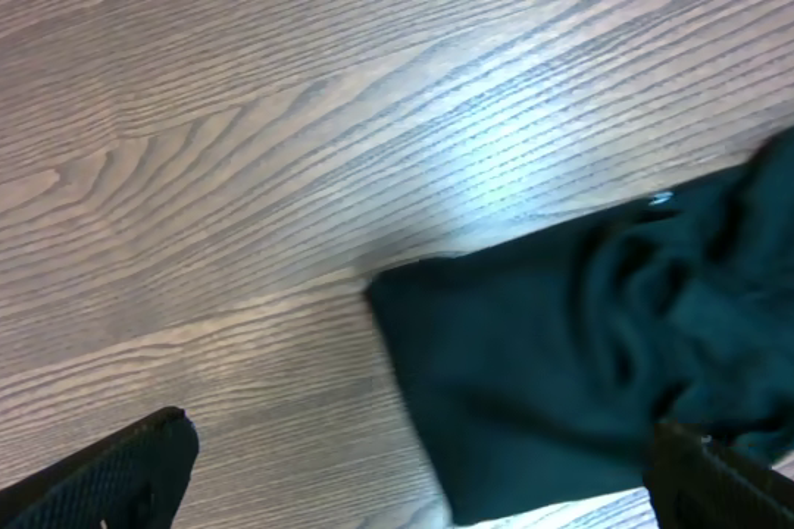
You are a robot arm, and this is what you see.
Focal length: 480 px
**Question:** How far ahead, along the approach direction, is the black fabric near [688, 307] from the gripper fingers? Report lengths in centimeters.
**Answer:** about 18.1 cm

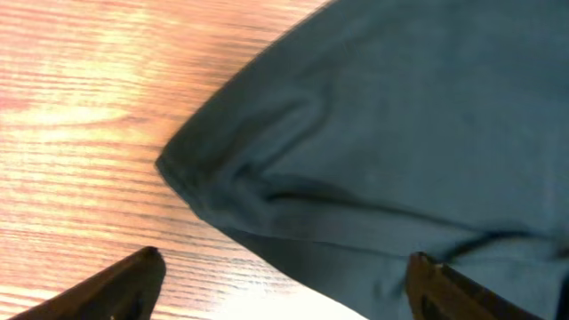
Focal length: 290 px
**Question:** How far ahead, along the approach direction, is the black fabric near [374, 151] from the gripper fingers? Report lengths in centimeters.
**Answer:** about 8.9 cm

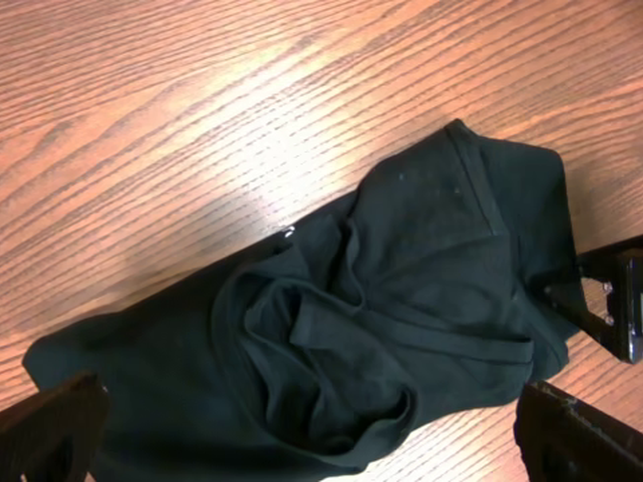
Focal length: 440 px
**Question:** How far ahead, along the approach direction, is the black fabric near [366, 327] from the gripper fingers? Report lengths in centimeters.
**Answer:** about 16.0 cm

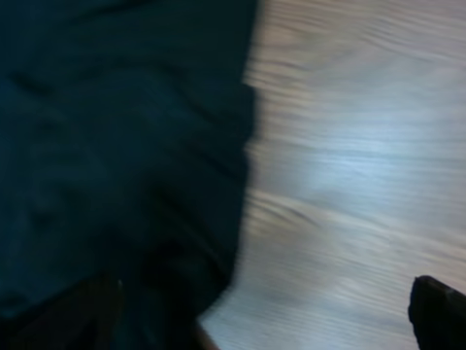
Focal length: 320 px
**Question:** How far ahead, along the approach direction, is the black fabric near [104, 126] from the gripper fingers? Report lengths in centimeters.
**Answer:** about 16.5 cm

